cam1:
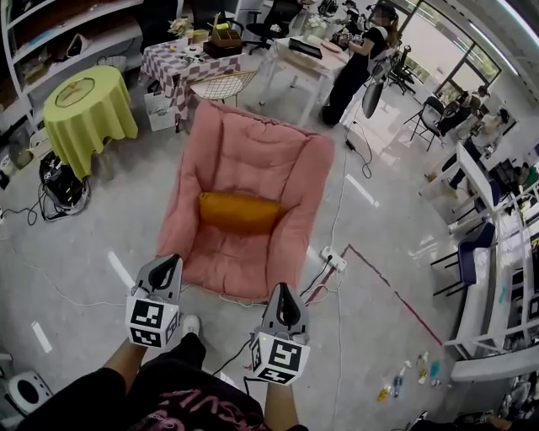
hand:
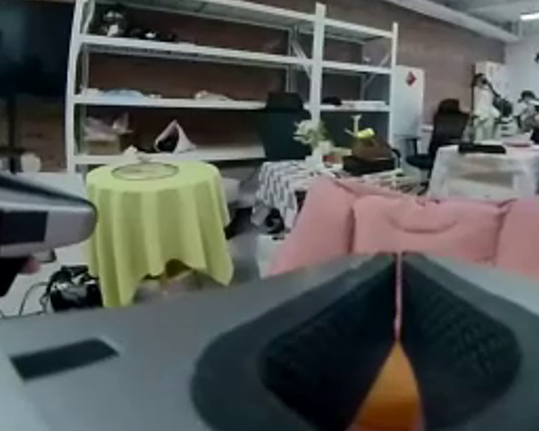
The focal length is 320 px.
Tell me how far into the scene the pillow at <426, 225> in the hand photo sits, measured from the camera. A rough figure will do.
approximately 71 centimetres
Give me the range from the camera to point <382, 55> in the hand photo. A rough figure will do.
approximately 316 centimetres
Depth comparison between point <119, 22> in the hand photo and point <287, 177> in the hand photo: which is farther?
point <119, 22> in the hand photo
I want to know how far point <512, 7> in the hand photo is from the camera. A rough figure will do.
approximately 287 centimetres
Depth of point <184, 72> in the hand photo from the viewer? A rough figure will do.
approximately 288 centimetres
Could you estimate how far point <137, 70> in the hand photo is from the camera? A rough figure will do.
approximately 275 centimetres
